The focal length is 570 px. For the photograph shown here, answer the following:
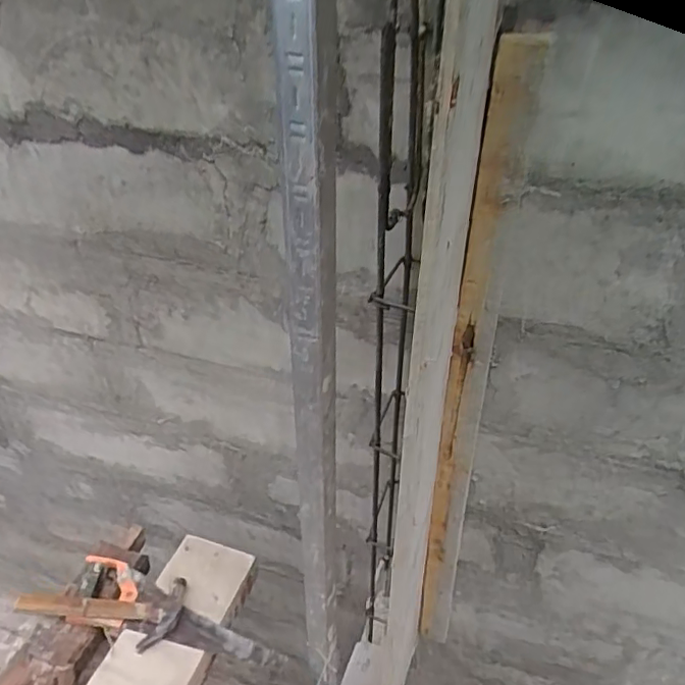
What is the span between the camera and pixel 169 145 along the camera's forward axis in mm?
825

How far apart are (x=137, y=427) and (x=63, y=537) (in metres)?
0.67

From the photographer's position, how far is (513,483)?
3.212 feet

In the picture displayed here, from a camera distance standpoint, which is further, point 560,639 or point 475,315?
point 560,639

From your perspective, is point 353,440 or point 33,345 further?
point 33,345

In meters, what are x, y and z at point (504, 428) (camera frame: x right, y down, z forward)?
(0.260, 0.138, 0.924)

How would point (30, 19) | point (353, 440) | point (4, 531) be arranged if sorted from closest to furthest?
point (30, 19)
point (353, 440)
point (4, 531)

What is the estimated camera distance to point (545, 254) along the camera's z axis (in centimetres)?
73.2

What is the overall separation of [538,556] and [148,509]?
91.4 cm

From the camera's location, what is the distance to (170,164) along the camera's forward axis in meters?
0.84

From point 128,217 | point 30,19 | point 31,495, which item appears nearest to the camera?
point 30,19

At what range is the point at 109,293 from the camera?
3.417 feet

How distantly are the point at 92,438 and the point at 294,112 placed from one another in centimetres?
111.7

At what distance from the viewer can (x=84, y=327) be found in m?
1.12

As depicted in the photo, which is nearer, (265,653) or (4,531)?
(265,653)

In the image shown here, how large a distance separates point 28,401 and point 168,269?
0.63m

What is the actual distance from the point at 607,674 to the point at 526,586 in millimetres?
291

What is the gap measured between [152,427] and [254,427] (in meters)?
0.26

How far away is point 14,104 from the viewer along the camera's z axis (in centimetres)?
86.9

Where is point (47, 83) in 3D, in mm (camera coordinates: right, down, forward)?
(-425, -374, 828)

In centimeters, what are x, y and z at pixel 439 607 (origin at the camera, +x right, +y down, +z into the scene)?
(19.6, 53.4, 116.0)

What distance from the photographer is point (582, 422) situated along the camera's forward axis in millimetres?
863

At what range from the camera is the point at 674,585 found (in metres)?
0.97
